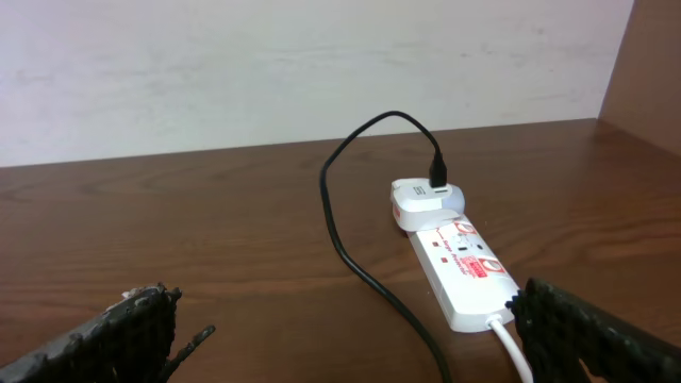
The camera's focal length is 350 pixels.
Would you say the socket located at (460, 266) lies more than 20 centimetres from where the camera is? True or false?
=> True
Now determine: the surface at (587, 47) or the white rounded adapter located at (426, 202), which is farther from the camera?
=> The surface at (587, 47).
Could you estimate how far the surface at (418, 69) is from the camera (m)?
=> 0.580 metres or so.
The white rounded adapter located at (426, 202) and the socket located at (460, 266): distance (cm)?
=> Best guess: 7.0 centimetres.
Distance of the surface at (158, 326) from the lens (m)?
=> The depth is 0.085 metres.
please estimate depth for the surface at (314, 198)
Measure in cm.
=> About 46.3 centimetres from the camera.
